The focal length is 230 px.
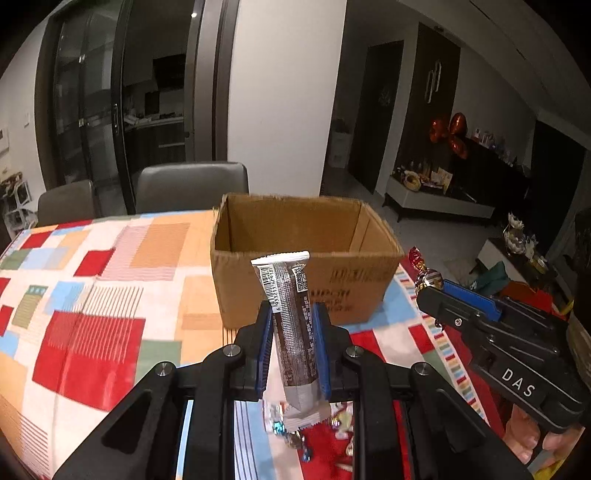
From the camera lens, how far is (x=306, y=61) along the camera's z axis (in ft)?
3.017

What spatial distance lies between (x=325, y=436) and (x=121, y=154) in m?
1.702

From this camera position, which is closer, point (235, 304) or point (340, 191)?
point (235, 304)

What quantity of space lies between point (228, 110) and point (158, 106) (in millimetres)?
2779

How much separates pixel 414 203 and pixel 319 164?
131.4cm

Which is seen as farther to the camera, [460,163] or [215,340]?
[460,163]

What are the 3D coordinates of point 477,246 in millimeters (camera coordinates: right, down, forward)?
(2243, -58, 2094)

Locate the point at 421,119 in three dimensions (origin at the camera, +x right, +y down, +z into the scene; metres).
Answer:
(1.384, -1.411, 1.849)

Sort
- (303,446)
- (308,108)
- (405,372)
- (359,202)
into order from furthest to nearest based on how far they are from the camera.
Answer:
1. (308,108)
2. (359,202)
3. (303,446)
4. (405,372)

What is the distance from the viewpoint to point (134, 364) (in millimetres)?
242

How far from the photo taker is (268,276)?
0.383ft

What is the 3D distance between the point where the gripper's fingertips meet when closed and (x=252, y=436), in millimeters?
205

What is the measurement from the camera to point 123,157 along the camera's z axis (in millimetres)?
1106

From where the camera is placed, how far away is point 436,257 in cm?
180.2

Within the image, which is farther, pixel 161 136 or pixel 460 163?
pixel 161 136

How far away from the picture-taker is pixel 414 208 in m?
2.123

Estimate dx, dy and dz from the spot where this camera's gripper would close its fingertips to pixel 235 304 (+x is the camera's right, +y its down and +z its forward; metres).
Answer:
(-0.073, 0.032, 0.147)

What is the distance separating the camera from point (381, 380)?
2.45 inches

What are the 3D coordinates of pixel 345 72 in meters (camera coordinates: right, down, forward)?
(0.822, -2.768, 2.635)

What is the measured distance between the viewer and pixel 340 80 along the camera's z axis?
2.797 metres

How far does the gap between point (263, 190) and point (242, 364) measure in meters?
1.398

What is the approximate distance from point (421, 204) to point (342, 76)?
7.830 ft

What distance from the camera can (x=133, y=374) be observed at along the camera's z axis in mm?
229

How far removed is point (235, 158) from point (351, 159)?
2.518 metres

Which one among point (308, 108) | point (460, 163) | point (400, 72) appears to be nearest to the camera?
point (308, 108)

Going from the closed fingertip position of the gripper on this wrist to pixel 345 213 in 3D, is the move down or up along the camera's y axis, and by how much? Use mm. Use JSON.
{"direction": "up", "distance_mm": 99}

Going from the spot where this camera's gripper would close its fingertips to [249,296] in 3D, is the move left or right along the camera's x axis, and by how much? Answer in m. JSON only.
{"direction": "left", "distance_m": 0.053}
